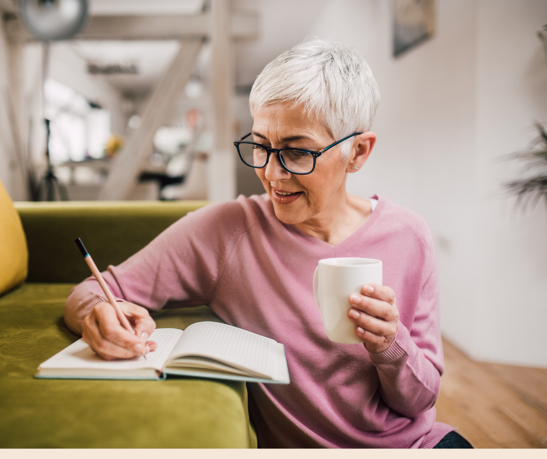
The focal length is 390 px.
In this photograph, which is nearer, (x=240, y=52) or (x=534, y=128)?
(x=534, y=128)

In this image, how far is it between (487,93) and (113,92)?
33.1ft

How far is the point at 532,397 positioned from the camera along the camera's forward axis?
1636 millimetres

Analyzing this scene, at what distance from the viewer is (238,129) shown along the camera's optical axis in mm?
9844

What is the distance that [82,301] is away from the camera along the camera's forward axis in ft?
2.35

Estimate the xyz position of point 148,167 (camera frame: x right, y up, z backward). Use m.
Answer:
(-1.24, 0.61, -3.84)

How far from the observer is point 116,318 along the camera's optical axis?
59 centimetres

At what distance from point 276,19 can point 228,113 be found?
301 centimetres

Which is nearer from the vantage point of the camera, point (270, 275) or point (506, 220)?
point (270, 275)

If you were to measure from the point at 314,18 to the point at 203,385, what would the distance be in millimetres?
5921

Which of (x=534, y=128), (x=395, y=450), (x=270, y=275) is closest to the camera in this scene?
(x=395, y=450)

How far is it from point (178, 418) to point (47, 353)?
33 cm

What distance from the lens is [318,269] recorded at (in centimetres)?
56

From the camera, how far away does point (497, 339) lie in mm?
2029

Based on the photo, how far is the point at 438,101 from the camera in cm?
238

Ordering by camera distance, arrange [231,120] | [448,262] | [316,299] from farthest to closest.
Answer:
[231,120] → [448,262] → [316,299]

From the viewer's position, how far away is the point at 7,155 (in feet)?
13.4

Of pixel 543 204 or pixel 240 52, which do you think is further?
pixel 240 52

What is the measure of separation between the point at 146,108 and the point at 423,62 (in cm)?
234

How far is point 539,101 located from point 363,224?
1.65 meters

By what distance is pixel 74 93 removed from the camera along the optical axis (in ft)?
25.1

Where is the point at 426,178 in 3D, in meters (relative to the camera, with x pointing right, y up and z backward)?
(1.01, 0.34, -2.57)

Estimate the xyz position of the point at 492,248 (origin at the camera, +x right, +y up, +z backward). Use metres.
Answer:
(1.13, -0.10, -1.99)
